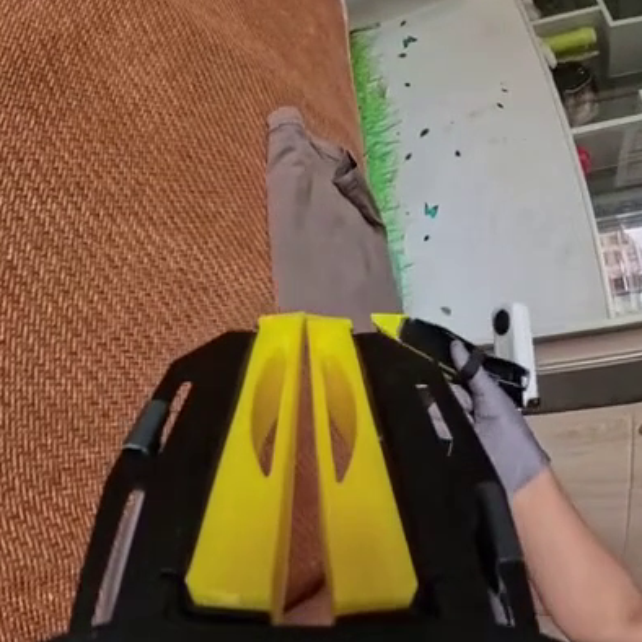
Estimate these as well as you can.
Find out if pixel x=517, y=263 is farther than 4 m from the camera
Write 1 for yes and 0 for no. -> 0
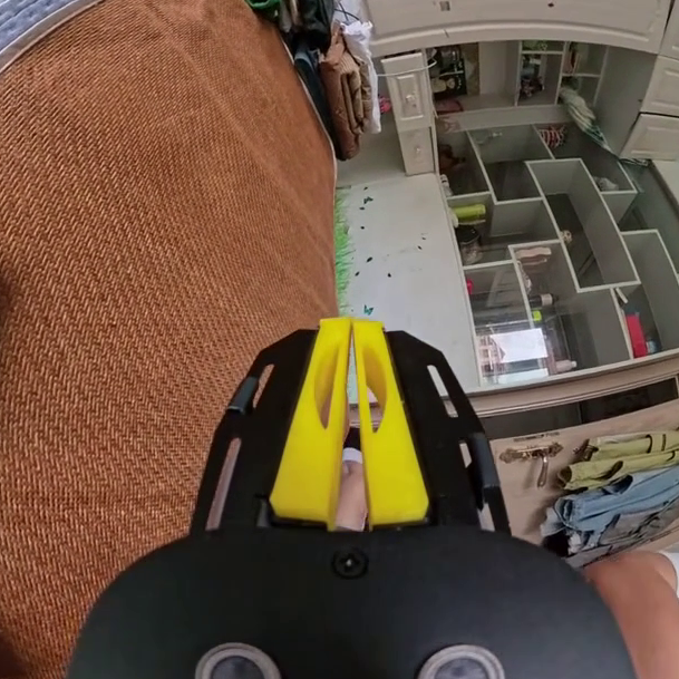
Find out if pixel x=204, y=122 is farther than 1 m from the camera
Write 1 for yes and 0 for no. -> 0
